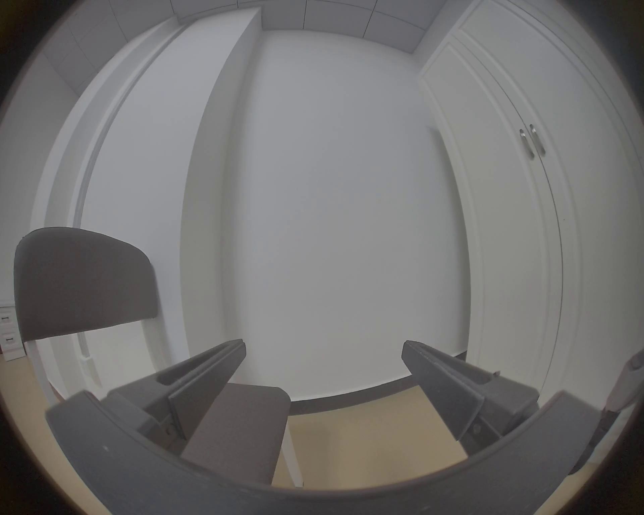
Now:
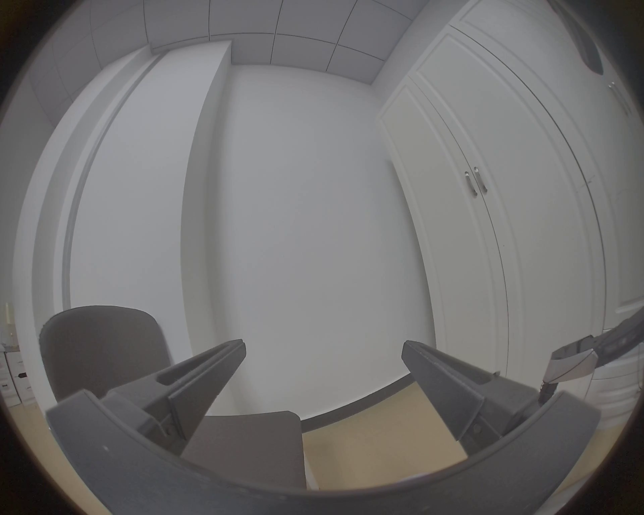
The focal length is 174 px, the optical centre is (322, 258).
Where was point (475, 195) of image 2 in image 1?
[532, 157]
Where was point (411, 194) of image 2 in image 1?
[457, 157]
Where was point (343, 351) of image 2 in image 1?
[359, 330]
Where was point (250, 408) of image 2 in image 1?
[245, 377]
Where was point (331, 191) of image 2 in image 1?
[365, 148]
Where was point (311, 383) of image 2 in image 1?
[317, 360]
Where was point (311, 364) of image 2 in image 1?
[320, 339]
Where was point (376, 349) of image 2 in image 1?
[397, 334]
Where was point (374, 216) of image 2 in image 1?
[412, 182]
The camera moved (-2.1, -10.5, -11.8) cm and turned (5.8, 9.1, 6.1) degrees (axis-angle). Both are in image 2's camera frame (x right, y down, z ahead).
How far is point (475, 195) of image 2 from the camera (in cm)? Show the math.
Match in image 1: (532, 157)
Lens distortion: too large to triangulate
Estimated depth ≈ 52.5 cm
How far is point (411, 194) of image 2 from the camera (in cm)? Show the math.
Match in image 1: (457, 157)
Lens distortion: too large to triangulate
Estimated depth ≈ 84.7 cm
